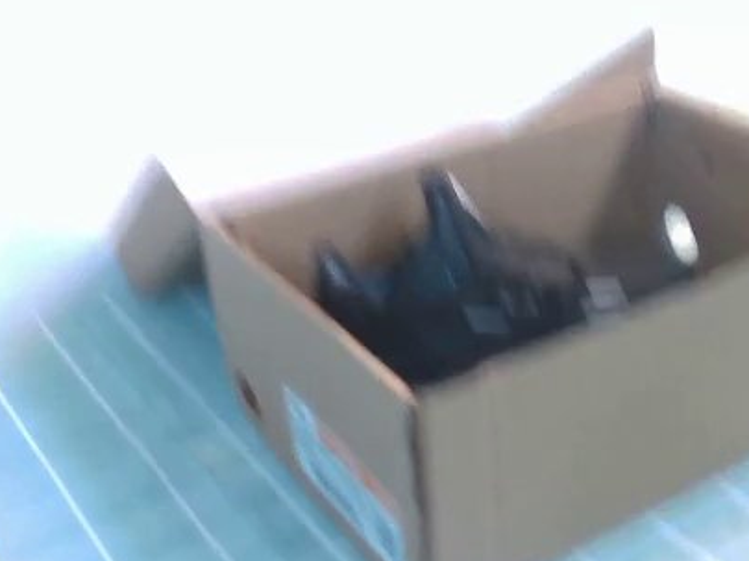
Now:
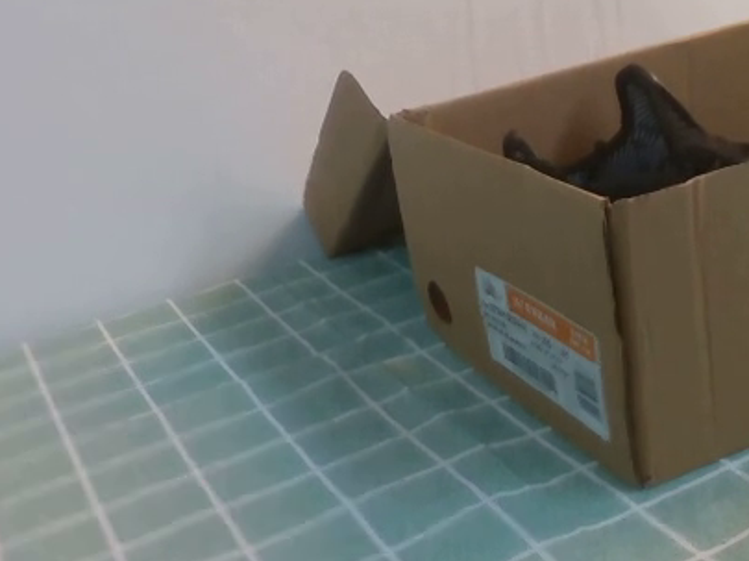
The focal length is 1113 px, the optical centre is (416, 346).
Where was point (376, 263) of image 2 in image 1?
[182, 304]
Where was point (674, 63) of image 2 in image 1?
[476, 167]
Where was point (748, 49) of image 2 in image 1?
[544, 144]
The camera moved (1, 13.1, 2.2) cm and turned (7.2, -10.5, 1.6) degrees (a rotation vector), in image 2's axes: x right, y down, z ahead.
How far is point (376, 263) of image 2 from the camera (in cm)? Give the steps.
In image 1: (182, 304)
Lens distortion: small
With the camera's turn undone = (182, 304) rotated by (-7.2, 10.5, -1.6) degrees = (390, 448)
Parallax in y = 448 - 263 = 185 px
Pixels from centre = 448 - 346 = 102 px
Depth = (focal length * move down - pixels from centre * move ahead) / parallax = (1113 * 13.1 - 102 * 2.2) / 185 = (14580.3 - 224.4) / 185 = 14355.9 / 185 = 77.6 cm
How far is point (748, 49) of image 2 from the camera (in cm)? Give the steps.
In image 1: (544, 144)
Lens distortion: small
With the camera's turn undone = (544, 144) rotated by (-7.2, 10.5, -1.6) degrees = (750, 275)
Parallax in y = 275 - 49 = 226 px
Pixels from centre = 275 - 346 = -71 px
Depth = (focal length * move down - pixels from centre * move ahead) / parallax = (1113 * 13.1 - (-71) * 2.2) / 226 = (14580.3 - (-156.2)) / 226 = 14736.5 / 226 = 65.2 cm
